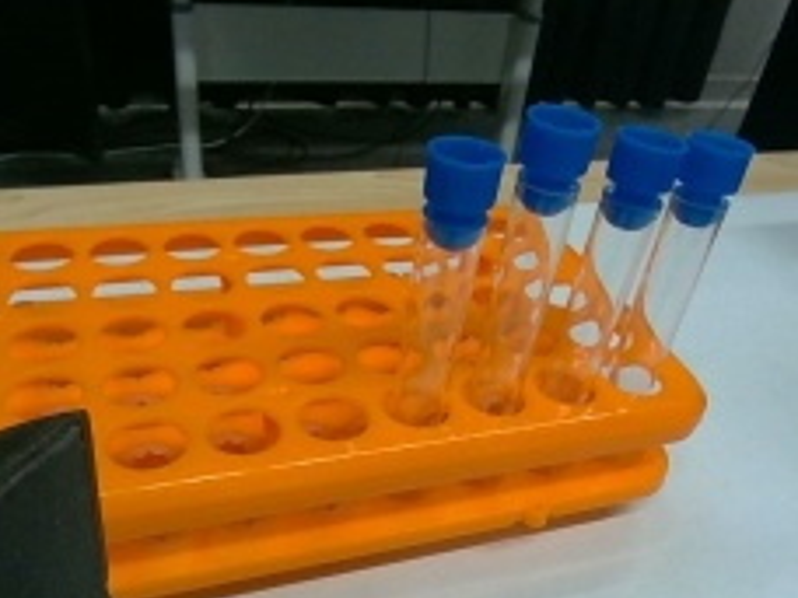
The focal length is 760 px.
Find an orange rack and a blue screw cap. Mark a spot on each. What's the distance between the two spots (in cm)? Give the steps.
Orange rack: pixel (204, 330), depth ≈ 22.3 cm
Blue screw cap: pixel (558, 138), depth ≈ 15.7 cm
Gap across the image ≈ 9.6 cm
Depth gap = 22.3 - 15.7 = 6.6 cm
Total distance = √(gap across the image² + depth gap²) = √(9.6² + 6.6²) = 11.6 cm
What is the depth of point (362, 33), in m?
1.604
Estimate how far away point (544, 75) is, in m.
2.242
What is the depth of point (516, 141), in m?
1.783
